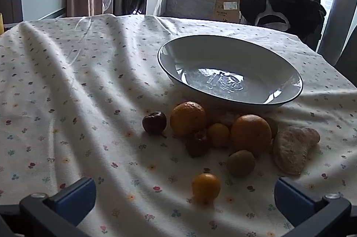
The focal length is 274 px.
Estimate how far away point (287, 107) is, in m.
0.37
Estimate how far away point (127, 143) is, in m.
0.28
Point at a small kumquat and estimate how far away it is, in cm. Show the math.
Position in the image: (206, 187)
Edge pixels: (192, 188), (220, 188)
Size in the image = 220 − 192 = 28 px
Actual size ≈ 2.4 cm
Depth = focal length × actual size / size in the image = 274 × 2.4 / 28 = 23.5 cm
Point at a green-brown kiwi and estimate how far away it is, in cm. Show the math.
Position in the image: (240, 163)
Edge pixels: (230, 174), (251, 153)
Size in the image = √((251 − 230)² + (174 − 153)²) = 30 px
Actual size ≈ 2.9 cm
Depth = focal length × actual size / size in the image = 274 × 2.9 / 30 = 26.5 cm
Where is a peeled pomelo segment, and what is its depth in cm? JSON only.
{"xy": [294, 151], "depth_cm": 27.6}
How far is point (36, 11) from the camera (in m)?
0.96
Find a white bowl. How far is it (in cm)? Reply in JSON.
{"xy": [281, 70], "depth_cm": 40.6}
